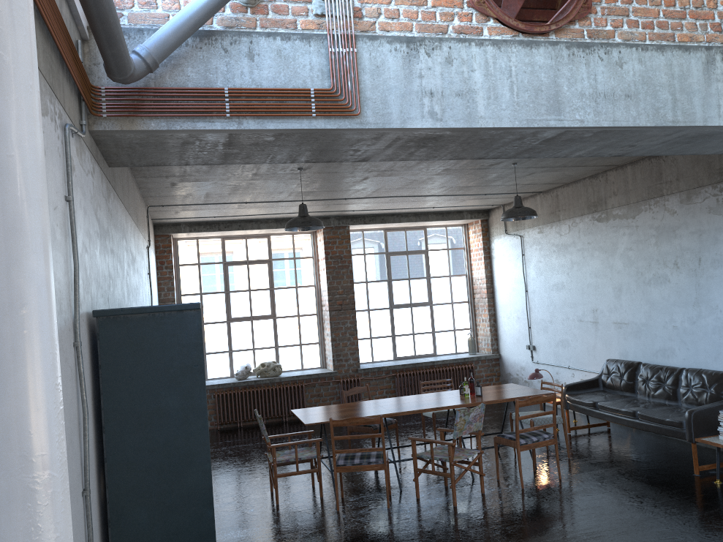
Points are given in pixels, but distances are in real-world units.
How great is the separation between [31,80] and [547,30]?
450cm

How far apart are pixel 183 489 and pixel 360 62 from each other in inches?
118

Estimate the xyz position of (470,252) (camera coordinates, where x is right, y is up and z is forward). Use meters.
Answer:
(2.43, 0.41, 14.46)

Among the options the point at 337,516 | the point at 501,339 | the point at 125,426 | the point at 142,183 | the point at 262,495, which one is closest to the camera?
the point at 125,426

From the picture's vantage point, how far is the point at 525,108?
485cm

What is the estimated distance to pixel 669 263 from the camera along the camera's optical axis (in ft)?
28.7

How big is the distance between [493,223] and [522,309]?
2.04 metres

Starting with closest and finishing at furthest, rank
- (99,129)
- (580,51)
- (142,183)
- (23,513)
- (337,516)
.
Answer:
(23,513) → (99,129) → (580,51) → (337,516) → (142,183)

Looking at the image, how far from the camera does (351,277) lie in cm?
1304

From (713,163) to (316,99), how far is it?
19.0 feet

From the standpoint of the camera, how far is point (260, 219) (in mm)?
12482

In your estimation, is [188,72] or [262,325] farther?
[262,325]

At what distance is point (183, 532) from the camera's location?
11.7 feet

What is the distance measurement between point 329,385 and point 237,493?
503cm

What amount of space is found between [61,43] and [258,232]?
398 inches

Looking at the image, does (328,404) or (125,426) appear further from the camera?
(328,404)

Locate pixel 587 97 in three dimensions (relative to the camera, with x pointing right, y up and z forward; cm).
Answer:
(174, 133, 499)

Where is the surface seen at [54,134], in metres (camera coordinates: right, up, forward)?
(-1.39, 0.62, 2.93)

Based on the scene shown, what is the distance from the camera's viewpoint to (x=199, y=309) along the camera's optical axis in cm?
363

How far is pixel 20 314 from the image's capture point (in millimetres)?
1210

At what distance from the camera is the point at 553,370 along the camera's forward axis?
1172 centimetres

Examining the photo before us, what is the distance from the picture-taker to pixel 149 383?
140 inches

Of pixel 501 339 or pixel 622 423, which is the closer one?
pixel 622 423
